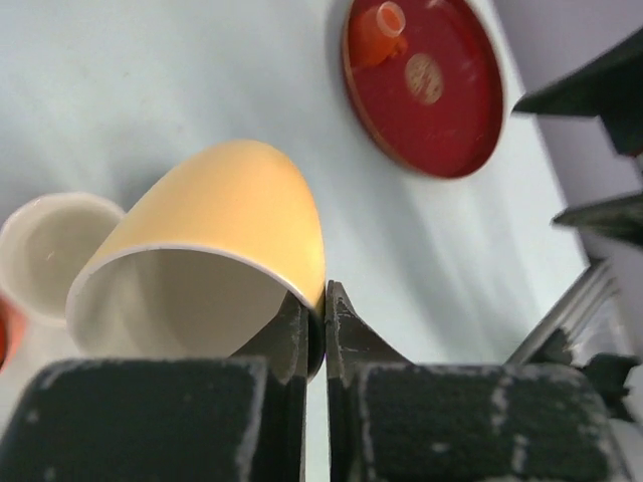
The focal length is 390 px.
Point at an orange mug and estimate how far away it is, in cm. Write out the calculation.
Pixel: (376, 40)
Endpoints: (349, 48), (405, 21)
Span in the image = sqrt((405 - 349)^2 + (48 - 21)^2) = 62 px
Actual span ≈ 7.3 cm
Distance = focal length * actual span / span in the image = 390 * 7.3 / 62 = 45.9 cm
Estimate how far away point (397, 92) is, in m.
0.531
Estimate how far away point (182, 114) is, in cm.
39.0
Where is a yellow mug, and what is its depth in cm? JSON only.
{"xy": [199, 265], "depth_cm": 17.8}
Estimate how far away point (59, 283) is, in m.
0.329
